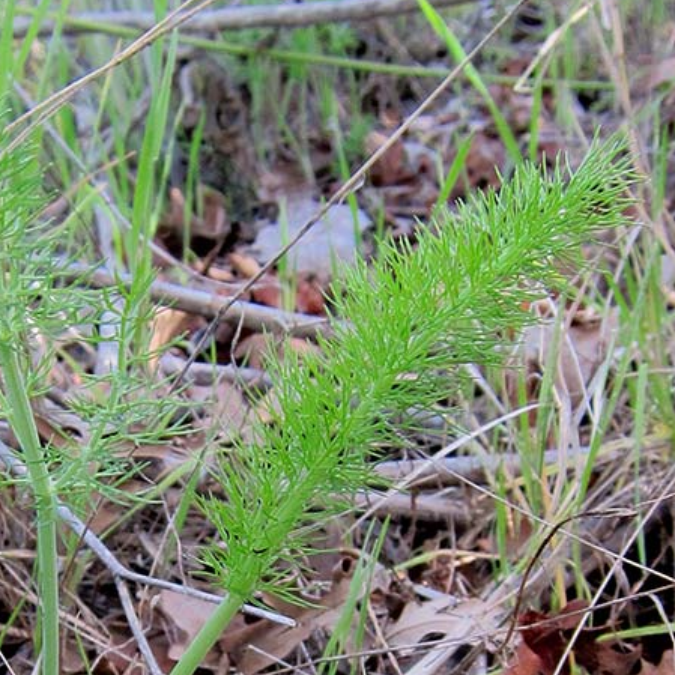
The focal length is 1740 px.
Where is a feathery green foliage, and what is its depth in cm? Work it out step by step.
Location: (399, 357)
Edge pixels: (209, 567), (602, 148)
Apparent size = sqrt((602 - 209)^2 + (567 - 148)^2) = 574 px
Actual size ≈ 18.0 cm
Depth = focal length * actual size / apparent size = 1740 * 18.0 / 574 = 54.6 cm
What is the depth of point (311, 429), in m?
0.548
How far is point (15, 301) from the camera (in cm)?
53.3
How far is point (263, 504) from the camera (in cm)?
55.6
